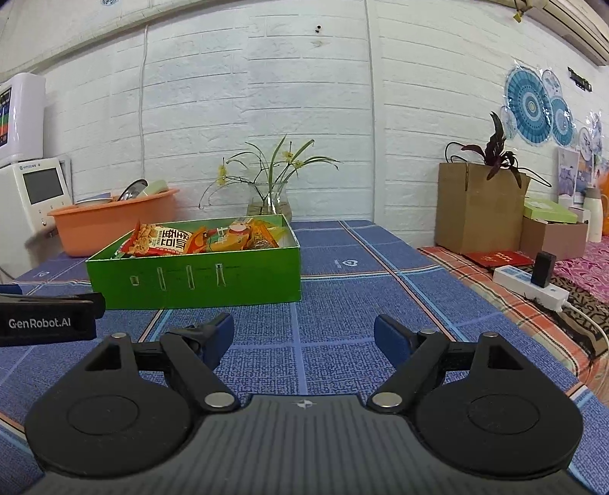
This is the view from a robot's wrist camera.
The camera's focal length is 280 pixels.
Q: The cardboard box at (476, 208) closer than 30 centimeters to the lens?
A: No
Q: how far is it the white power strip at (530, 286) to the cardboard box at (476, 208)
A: Around 29.3 centimeters.
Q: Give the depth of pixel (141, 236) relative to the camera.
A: About 32.6 centimeters.
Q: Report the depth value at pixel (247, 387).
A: 20.4 centimeters or so.
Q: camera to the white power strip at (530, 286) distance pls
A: Roughly 43.7 centimeters.
